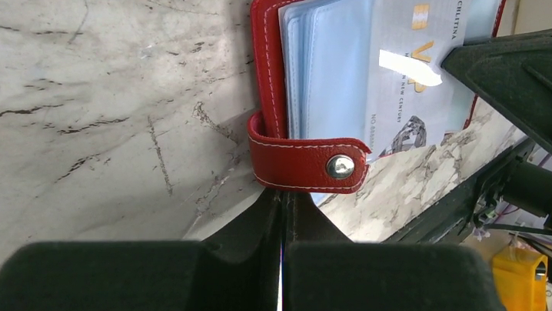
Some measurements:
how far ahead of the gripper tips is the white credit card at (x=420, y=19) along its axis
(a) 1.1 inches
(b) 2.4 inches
(b)

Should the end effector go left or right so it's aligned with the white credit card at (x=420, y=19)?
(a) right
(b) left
(a)

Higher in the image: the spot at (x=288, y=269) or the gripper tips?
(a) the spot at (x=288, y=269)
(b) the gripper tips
(b)

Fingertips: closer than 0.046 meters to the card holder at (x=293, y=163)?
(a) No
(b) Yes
(b)

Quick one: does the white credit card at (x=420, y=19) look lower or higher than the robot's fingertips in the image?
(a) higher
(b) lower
(a)

